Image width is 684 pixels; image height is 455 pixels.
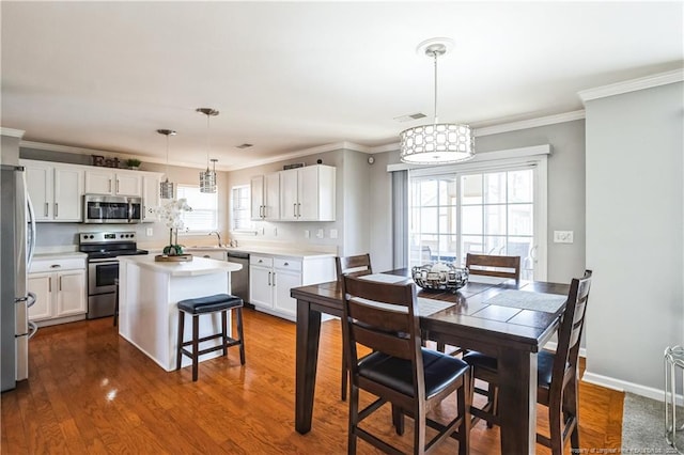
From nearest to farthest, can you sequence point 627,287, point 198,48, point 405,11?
1. point 405,11
2. point 198,48
3. point 627,287

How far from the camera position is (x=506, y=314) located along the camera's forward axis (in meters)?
1.67

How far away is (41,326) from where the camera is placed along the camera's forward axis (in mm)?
4262

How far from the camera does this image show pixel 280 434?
217cm

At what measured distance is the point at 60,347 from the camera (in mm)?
3600

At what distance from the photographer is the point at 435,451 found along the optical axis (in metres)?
2.03

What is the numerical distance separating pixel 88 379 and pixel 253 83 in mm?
2703

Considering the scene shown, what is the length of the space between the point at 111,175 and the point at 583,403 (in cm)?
585

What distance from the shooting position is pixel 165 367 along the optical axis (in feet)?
10.1

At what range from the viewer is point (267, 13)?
1.81 metres

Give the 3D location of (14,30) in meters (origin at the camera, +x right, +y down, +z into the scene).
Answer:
(-1.80, -1.09, 1.97)

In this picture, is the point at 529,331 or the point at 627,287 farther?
the point at 627,287

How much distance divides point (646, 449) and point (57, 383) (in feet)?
13.2

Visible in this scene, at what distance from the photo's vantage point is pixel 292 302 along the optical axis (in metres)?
4.48

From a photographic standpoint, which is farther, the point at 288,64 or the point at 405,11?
the point at 288,64

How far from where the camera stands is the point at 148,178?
534 centimetres

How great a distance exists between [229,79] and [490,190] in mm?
2865

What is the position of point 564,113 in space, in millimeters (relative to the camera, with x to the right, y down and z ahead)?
(2112, -1079, 3389)

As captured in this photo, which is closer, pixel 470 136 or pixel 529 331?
pixel 529 331

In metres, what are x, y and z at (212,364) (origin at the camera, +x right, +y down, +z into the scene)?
(-1.17, 1.24, 3.23)

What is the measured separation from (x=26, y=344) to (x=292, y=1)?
3.23 metres

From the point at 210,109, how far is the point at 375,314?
2.66 meters

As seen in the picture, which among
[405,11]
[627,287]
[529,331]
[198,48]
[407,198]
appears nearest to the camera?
[529,331]
